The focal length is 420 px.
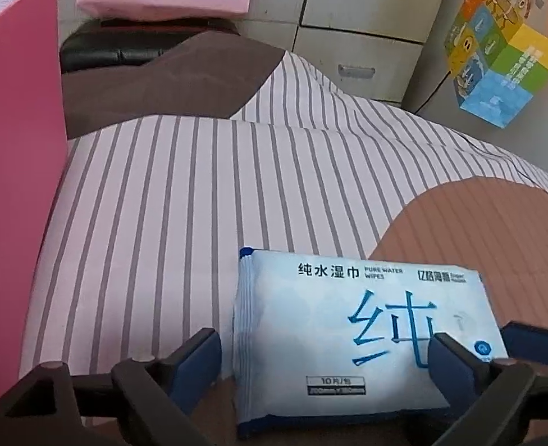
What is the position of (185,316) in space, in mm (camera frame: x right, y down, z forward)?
(-37, 38, 168)

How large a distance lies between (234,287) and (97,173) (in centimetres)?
10.4

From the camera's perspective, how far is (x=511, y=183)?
292 mm

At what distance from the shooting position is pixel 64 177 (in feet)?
0.694

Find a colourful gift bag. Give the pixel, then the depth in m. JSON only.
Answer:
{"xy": [504, 53], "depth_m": 0.546}

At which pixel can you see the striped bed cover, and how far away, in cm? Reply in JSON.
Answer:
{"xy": [181, 188], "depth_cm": 22.1}

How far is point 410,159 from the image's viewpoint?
280 mm

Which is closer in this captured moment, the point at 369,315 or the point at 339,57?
the point at 369,315

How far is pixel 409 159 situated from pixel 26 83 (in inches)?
9.40

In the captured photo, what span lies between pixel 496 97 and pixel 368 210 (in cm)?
52.8

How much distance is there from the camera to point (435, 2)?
2.893 ft

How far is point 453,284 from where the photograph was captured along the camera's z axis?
16.6 cm

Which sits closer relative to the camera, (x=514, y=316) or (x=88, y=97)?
(x=514, y=316)

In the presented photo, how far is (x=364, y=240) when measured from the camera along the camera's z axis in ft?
0.716

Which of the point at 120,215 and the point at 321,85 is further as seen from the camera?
the point at 321,85

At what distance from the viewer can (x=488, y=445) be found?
5.7cm

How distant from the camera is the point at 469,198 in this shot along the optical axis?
26.5cm

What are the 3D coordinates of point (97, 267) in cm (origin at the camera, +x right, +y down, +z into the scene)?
(-7.9, 1.9, 17.6)

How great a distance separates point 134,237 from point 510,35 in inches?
24.36
